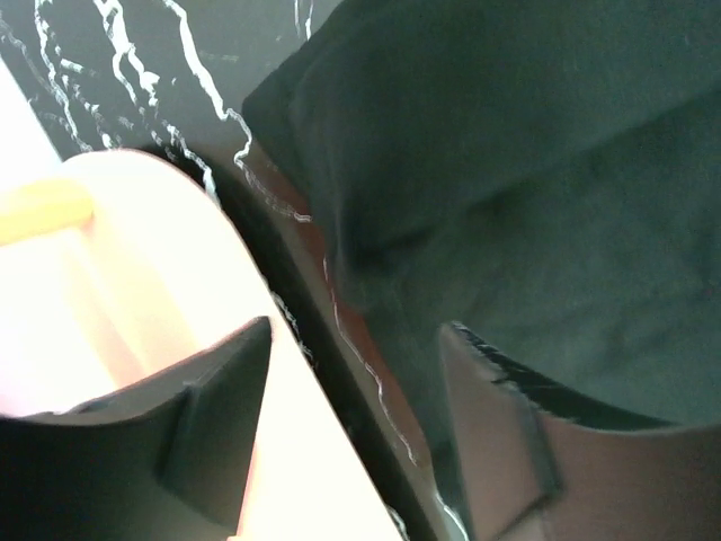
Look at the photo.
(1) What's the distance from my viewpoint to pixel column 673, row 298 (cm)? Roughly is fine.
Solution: 16 centimeters from the camera.
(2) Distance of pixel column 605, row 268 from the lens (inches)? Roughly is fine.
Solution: Roughly 7 inches.
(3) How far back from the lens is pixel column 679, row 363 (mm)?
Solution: I'd estimate 167 millimeters.
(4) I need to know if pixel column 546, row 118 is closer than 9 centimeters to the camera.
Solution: nope
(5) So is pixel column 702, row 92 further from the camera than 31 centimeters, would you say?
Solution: nope
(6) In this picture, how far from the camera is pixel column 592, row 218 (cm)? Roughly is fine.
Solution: I'd say 16 centimeters.
